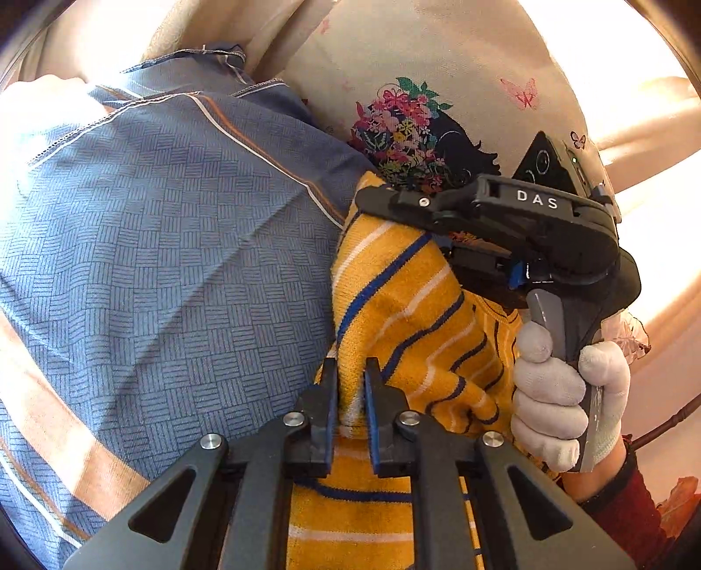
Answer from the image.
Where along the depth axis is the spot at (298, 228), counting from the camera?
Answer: 0.161 meters
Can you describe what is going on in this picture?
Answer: A dark gripper in the foreground has its jaws around a yellow striped cloth, while a gloved hand on the right holds another black gripping device that also pinches the cloth. A large blue patterned fabric with pale bands fills the left side. Behind them is a cream cloth printed with flowers, butterflies and a dark silhouette.
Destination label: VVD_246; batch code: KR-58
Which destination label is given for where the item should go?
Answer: The destination label is VVD_246.
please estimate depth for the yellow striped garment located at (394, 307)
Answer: 0.130 meters
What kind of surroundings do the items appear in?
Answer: They are surrounded by draped and bunched fabrics, with pale cream cloth behind them.
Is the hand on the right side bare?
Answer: No, it is wearing a whitish glove.
